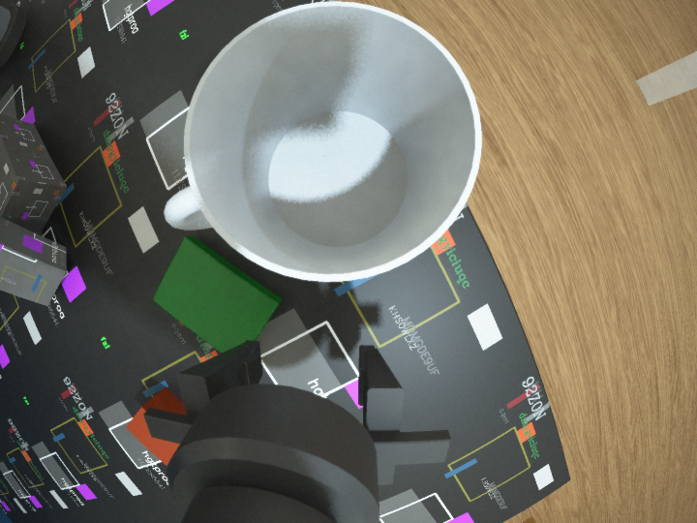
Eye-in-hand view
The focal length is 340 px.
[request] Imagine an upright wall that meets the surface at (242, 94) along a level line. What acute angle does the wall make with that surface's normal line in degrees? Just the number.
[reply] 89
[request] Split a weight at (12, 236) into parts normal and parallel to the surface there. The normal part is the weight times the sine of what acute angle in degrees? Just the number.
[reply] 0
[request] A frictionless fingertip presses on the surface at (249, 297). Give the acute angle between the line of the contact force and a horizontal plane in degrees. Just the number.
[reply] 90
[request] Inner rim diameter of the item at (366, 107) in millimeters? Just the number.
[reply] 92
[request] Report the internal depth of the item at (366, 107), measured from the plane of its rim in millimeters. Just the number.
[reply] 97
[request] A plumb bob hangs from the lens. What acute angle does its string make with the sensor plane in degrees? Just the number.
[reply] 85
